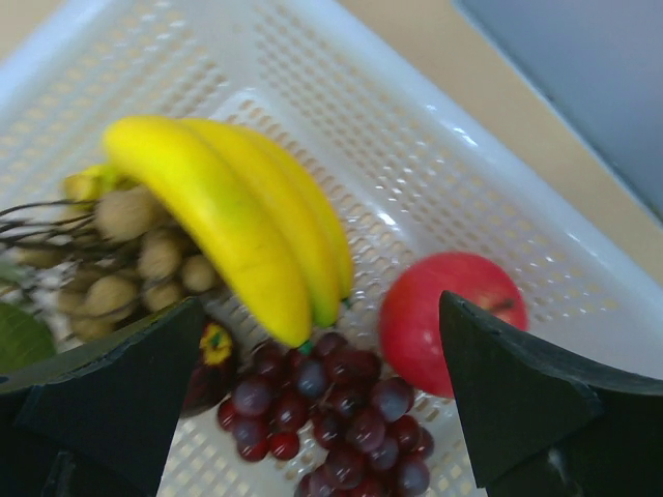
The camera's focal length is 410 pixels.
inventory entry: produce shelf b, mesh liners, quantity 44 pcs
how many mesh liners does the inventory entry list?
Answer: it lists 44 pcs.
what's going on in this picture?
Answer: two dark gripper fingers are reaching over a white perforated basket holding bananas, a red apple, dark red grapes and a cluster of small tan round fruit.
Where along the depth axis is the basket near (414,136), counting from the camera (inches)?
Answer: 8.2
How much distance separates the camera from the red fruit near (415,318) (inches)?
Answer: 8.1
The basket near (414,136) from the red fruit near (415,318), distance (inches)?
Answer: 3.7
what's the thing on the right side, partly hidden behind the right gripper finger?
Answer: it looks like a red apple.
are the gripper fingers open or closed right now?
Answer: they're open, with a wide gap between them.
